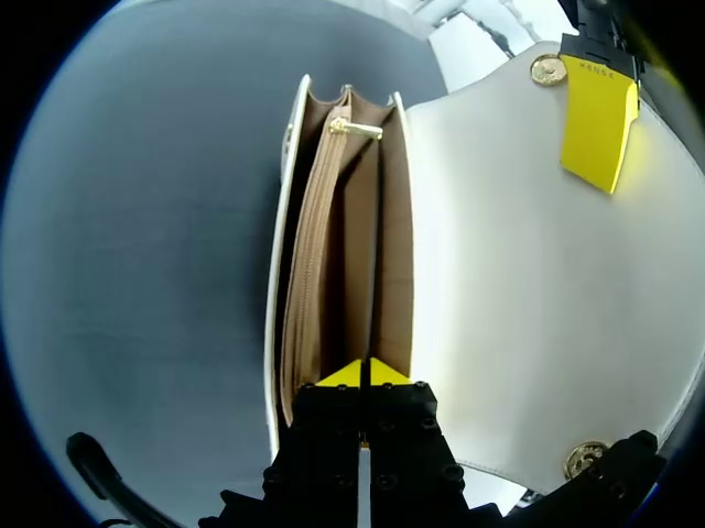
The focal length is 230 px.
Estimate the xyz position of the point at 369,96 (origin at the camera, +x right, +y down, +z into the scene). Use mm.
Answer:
(7, -240, 250)

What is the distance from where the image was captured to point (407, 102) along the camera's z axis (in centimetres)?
28.7

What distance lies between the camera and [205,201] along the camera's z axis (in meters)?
0.156

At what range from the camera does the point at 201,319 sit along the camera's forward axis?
152 mm

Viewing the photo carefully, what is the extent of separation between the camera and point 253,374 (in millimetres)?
172

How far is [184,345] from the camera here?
14.2 cm

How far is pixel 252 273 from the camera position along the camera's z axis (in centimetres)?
17.8

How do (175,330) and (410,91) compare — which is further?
(410,91)

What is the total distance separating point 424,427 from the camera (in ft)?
0.207

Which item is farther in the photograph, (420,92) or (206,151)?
(420,92)

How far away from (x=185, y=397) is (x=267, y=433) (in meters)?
0.084

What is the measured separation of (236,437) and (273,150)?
274 mm

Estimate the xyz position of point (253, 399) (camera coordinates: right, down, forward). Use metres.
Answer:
(-0.098, 0.112, 0.169)

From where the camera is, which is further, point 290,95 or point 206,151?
point 290,95

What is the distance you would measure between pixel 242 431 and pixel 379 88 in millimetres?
447

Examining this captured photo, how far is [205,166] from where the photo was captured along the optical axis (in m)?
0.154

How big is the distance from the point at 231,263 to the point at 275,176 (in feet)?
0.286

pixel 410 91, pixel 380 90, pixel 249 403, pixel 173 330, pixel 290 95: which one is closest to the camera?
pixel 173 330

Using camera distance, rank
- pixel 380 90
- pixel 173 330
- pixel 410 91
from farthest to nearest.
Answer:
1. pixel 410 91
2. pixel 380 90
3. pixel 173 330

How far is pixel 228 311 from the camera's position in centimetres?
16.5

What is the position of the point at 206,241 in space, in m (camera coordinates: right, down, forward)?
(-0.128, -0.026, 0.157)

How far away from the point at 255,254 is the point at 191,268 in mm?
57

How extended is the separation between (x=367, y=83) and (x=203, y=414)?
1.423 feet
